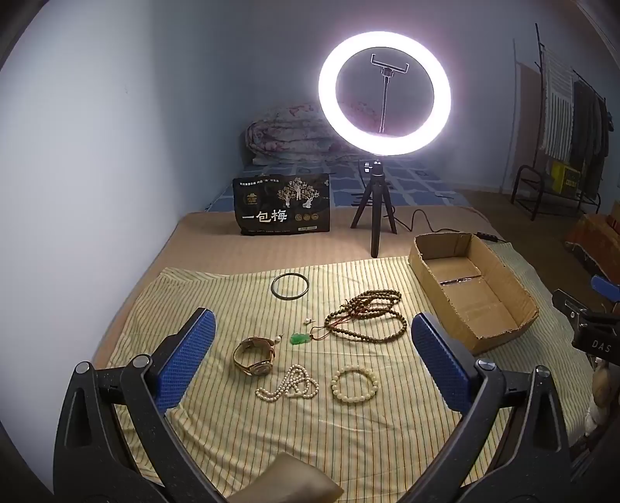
[INFO] the dark printed bag width (m): 0.147
[INFO] longest extent of the dark printed bag (m): 0.233
[INFO] viewer distance to the cardboard box at [481, 303] (m): 0.354
[INFO] the tripod at [378, 187] vs the dark printed bag closest: tripod
